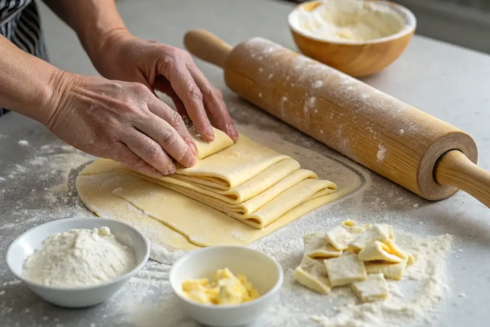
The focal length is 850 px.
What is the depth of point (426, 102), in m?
1.09
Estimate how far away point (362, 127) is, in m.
0.93
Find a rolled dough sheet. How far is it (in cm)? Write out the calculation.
Location: (176, 209)
Endpoints: (78, 190), (337, 198)
Size in pixels = sqrt((337 - 78)^2 + (198 - 190)^2) = 259 px
Actual size ≈ 26.3 cm
Depth = focal length * actual size / size in pixels = 850 * 26.3 / 259 = 86.3 cm
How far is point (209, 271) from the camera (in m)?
0.74
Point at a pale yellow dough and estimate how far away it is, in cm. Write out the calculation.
Location: (206, 187)
Endpoints: (82, 199), (354, 186)
Size in pixels = sqrt((354 - 82)^2 + (199 - 186)^2) = 272 px
Actual size ≈ 28.1 cm
Depth = focal length * actual size / size in pixels = 850 * 28.1 / 272 = 87.8 cm
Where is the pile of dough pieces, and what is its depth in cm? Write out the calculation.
Location: (353, 260)
Endpoints: (300, 263), (414, 258)
Size in pixels = sqrt((414 - 300)^2 + (263 - 258)^2) = 114 px
Actual size ≈ 10.1 cm
Depth = focal length * actual size / size in pixels = 850 * 10.1 / 114 = 75.3 cm
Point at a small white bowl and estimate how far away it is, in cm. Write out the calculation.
Location: (81, 292)
Endpoints: (7, 264), (148, 254)
Size in pixels = sqrt((148 - 7)^2 + (264 - 254)^2) = 141 px
Actual size ≈ 12.2 cm
Depth = focal length * actual size / size in pixels = 850 * 12.2 / 141 = 73.5 cm
